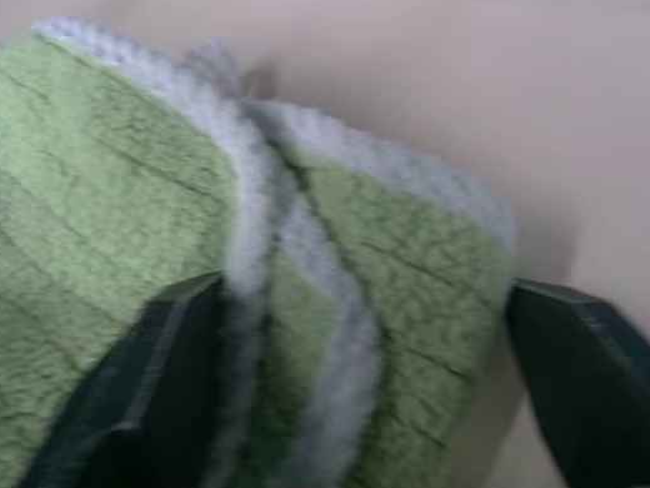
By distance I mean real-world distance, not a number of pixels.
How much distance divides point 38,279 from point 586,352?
0.105m

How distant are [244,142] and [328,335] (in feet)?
0.131

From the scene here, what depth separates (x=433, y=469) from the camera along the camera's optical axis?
0.082 metres

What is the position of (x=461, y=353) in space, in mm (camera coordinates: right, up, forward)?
(23, -19, 84)

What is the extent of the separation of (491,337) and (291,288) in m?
0.036

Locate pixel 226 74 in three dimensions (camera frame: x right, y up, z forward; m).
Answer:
(-0.023, 0.039, 0.114)

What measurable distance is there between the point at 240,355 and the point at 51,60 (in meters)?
0.088

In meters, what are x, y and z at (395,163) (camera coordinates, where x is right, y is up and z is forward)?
(0.013, 0.015, 0.092)

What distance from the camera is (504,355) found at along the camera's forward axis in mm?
95

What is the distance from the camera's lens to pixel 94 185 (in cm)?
10.7

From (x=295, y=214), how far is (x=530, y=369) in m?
0.050

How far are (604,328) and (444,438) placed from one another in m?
0.031

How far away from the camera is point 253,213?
0.091m

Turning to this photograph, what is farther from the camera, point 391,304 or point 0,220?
point 0,220

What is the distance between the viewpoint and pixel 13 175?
116mm

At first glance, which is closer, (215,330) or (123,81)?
(215,330)

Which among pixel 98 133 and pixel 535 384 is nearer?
pixel 535 384

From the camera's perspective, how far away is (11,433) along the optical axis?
0.293 ft

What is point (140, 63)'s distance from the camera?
0.109m

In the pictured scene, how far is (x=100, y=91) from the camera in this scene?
0.111 meters

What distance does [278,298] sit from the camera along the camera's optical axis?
0.292ft
